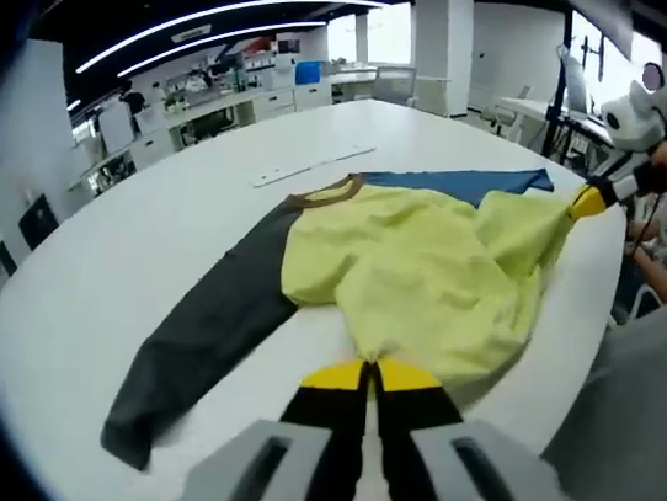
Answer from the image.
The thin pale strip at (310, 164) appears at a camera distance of 0.55 metres.
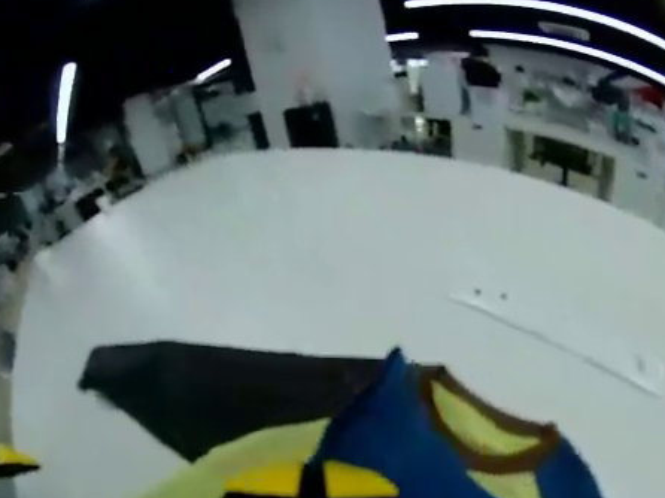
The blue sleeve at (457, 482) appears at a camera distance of 0.17 metres.
